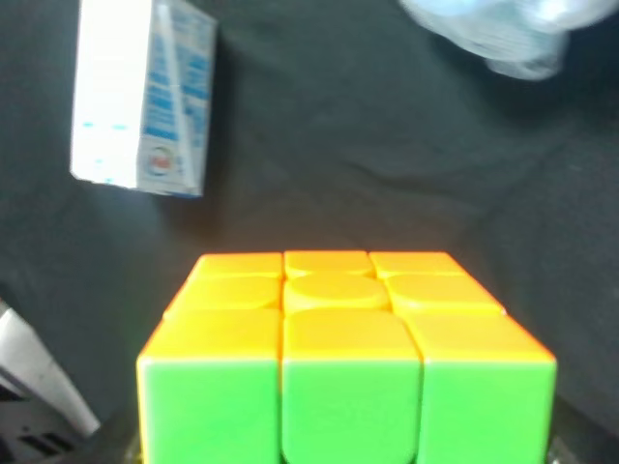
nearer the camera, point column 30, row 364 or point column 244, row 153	point column 244, row 153
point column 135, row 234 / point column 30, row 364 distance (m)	0.359
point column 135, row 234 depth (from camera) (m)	0.368
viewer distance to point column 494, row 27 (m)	0.236
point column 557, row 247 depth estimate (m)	0.280
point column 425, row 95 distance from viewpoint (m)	0.303
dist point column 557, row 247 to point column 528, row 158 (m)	0.045
